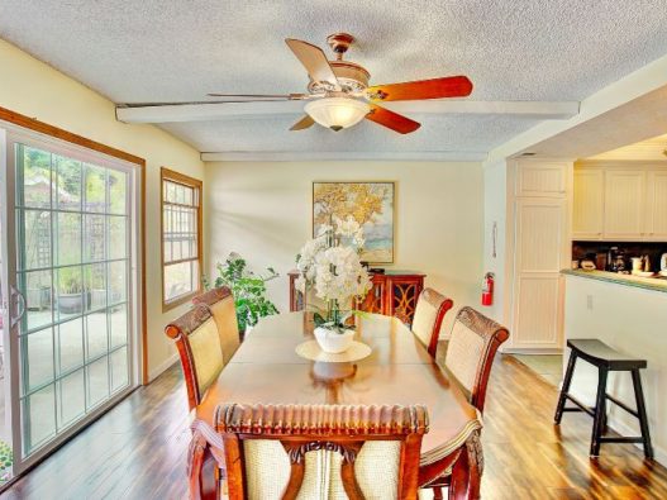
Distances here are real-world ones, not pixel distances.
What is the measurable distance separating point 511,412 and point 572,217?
263 centimetres

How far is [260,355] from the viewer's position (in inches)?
75.5

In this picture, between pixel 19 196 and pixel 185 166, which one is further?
pixel 185 166

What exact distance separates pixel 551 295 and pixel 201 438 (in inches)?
166

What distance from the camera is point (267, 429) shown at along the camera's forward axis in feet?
2.35

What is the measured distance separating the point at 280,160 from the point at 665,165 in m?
4.49

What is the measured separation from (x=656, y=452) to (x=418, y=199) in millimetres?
3268

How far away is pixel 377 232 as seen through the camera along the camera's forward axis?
4866 mm

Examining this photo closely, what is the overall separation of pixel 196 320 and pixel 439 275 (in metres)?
3.71

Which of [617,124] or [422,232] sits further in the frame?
[422,232]

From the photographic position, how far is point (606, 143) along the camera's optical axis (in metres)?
3.49

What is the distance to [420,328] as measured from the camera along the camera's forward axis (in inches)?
95.5

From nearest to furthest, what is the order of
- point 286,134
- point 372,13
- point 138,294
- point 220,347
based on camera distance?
1. point 372,13
2. point 220,347
3. point 138,294
4. point 286,134

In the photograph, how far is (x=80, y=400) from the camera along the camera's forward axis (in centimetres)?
268

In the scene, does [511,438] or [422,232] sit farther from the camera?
[422,232]

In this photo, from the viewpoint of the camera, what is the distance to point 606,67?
2293mm

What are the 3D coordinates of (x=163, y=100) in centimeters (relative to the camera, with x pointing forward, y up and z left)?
(284, 111, 126)

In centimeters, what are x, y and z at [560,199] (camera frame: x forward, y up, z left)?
(431, 56, -251)

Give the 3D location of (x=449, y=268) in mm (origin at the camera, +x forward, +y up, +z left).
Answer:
(4921, -240, -1476)

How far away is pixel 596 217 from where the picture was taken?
456cm

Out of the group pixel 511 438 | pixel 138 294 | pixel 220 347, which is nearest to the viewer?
pixel 220 347

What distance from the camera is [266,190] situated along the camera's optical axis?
193 inches

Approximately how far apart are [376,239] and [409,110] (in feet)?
7.38
